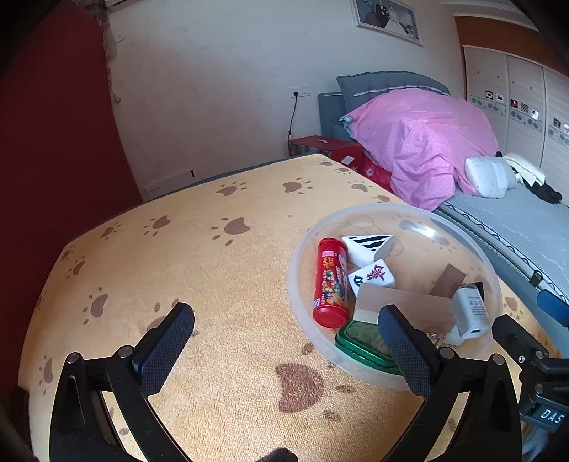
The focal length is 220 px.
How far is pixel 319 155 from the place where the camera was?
533 mm

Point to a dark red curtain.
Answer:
(53, 141)

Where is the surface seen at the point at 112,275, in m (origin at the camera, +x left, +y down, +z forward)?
(0.271, 0.053, 0.263)

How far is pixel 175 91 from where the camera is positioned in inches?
43.41

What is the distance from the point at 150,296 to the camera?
0.227m

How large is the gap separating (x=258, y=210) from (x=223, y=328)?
0.202m

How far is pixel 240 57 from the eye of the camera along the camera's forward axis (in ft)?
3.703

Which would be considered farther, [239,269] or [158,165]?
[158,165]

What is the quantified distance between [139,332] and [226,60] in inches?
65.90

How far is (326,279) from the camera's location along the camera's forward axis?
182 mm

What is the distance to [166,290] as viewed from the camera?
0.233 metres

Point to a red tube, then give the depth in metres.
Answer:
[330,284], 0.177 metres

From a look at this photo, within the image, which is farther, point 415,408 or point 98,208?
point 98,208

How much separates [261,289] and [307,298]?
61 millimetres

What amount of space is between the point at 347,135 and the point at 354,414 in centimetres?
165.3

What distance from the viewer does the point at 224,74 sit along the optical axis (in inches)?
45.91

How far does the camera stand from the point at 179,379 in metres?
0.149

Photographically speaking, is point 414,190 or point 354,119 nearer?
point 414,190

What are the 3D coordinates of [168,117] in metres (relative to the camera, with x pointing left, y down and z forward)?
(0.811, -0.859, 1.186)
